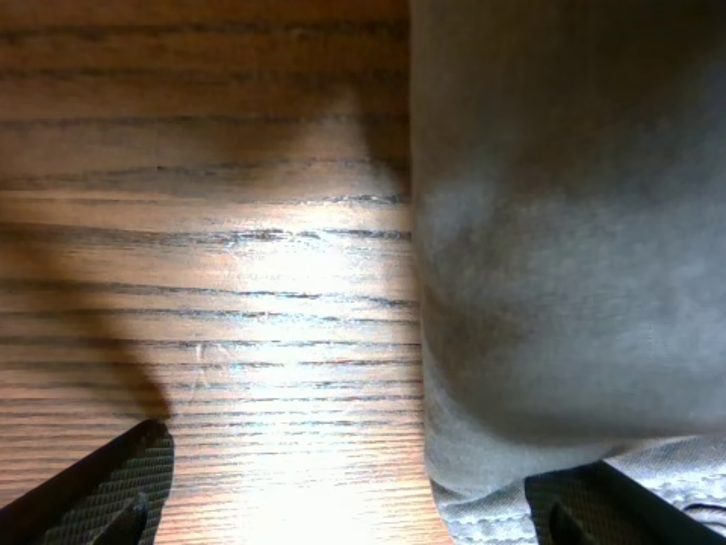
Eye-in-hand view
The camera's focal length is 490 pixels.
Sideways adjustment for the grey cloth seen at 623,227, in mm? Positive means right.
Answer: 35
